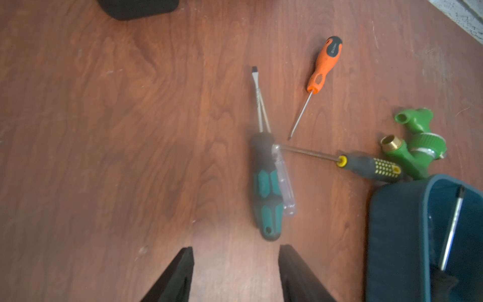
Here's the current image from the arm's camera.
Input: If the arm adds an item to the right end of the row formed by the small orange-handled screwdriver located at (x=324, y=65) and the green plastic tap fitting located at (x=415, y=146), which one does it go next to, the green plastic tap fitting located at (x=415, y=146) or the small orange-handled screwdriver located at (x=324, y=65)?
Output: the green plastic tap fitting
Input: Which edge of the image, left or right, should be trimmed inward to remove the loose black-and-teal screwdriver located at (x=267, y=188) while keeping the green plastic tap fitting located at (x=415, y=146)?
Output: left
Input: Splitting the picture with one vertical line so the black-and-yellow screwdriver located at (x=370, y=166) and the loose black-and-teal screwdriver located at (x=267, y=188) land on different sides, which side gets the black-and-yellow screwdriver located at (x=370, y=166): left or right?
Output: right
Input: With y pointing up, when moving the mouse from the green plastic tap fitting located at (x=415, y=146) to the small orange-handled screwdriver located at (x=324, y=65), is the vertical offset positive or negative?
Output: positive
Input: A crop window starts centred on the image; to move it farther from the black-and-yellow screwdriver located at (x=370, y=166), should it slide left or right?
Output: left
